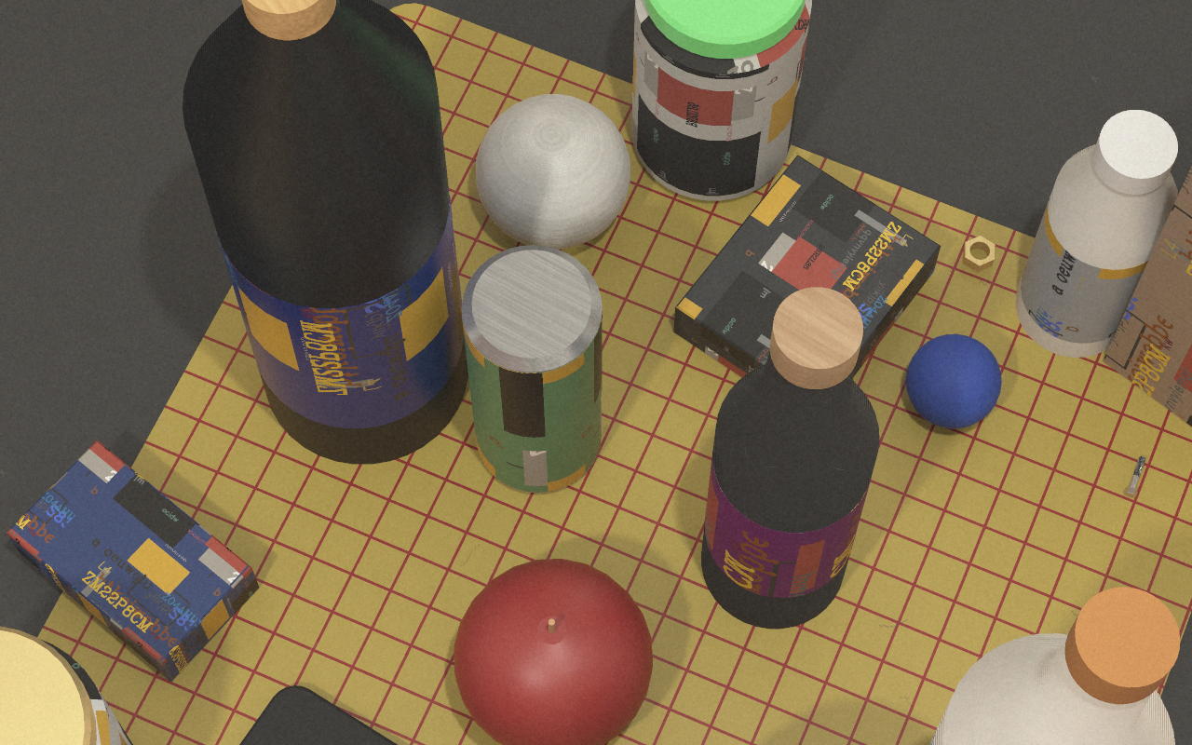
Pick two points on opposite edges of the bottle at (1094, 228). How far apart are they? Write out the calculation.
True size ≈ 4.5 cm
Edges: (1046, 207), (1150, 254)
Size in the image = √((1150 − 1046)² + (254 − 207)²) = 114 px
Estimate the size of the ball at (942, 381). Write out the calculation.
True size ≈ 3.9 cm
Edges: (906, 381), (1001, 381)
Size in the image = 1001 − 906 = 95 px
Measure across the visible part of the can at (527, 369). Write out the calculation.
True size ≈ 5.1 cm
Edges: (467, 369), (601, 369)
Size in the image = 601 − 467 = 134 px
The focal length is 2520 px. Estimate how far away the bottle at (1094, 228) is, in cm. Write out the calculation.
Distance = focal length × true size ÷ size in the image = 2520 × 4.5 ÷ 114 = 99.5 cm
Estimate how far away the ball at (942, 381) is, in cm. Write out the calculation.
Distance = focal length × true size ÷ size in the image = 2520 × 3.9 ÷ 95 = 103.5 cm
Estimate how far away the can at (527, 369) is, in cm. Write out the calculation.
Distance = focal length × true size ÷ size in the image = 2520 × 5.1 ÷ 134 = 95.9 cm
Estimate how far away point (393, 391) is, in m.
1.00
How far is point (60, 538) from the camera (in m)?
1.02
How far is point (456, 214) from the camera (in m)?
1.11
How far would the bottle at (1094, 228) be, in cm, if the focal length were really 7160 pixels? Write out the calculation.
Distance = focal length × true size ÷ size in the image = 7160 × 4.5 ÷ 114 = 282.6 cm
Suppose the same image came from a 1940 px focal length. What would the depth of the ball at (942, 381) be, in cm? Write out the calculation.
Distance = focal length × true size ÷ size in the image = 1940 × 3.9 ÷ 95 = 79.6 cm
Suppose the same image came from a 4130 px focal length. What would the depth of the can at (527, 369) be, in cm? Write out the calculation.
Distance = focal length × true size ÷ size in the image = 4130 × 5.1 ÷ 134 = 157.2 cm
